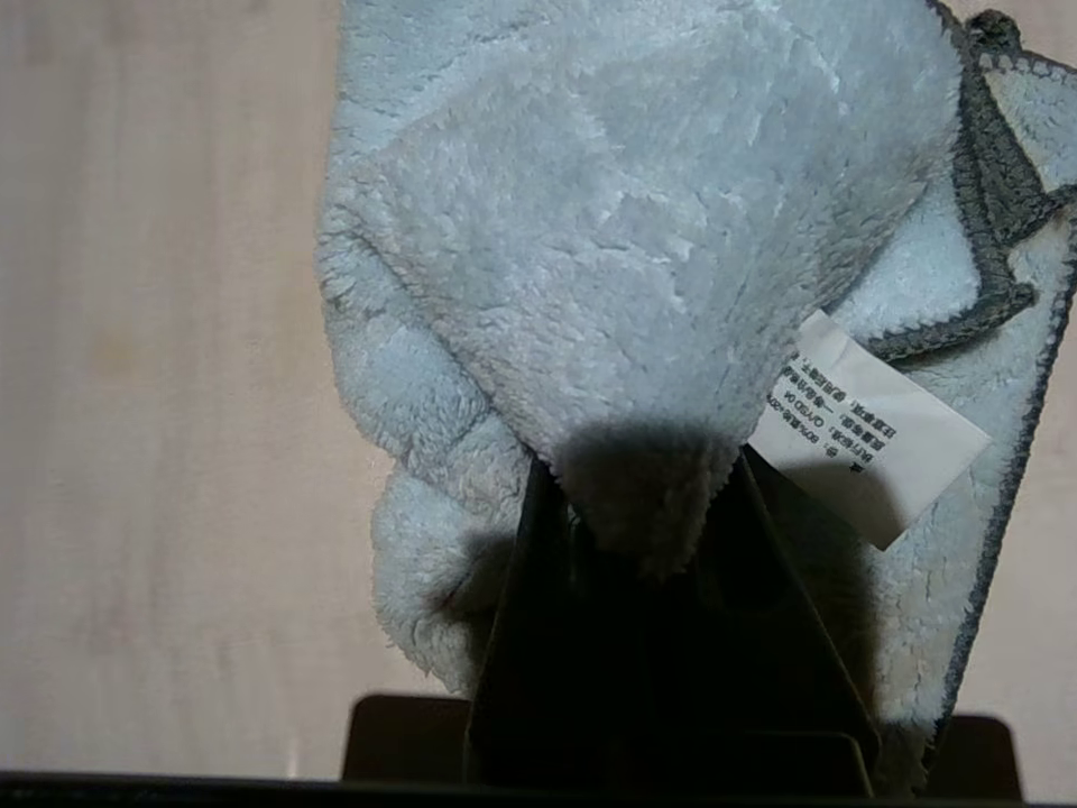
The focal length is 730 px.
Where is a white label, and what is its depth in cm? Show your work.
Pixel: (859, 435)
Endpoints: (812, 496), (901, 375)
Size in the image = sqrt((901 - 812)^2 + (496 - 375)^2) = 150 px
Actual size: about 2.3 cm
Distance = focal length * actual size / size in the image = 730 * 2.3 / 150 = 11.2 cm
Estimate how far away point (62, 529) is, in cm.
13.8
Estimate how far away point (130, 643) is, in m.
0.13
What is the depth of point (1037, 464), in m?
0.13
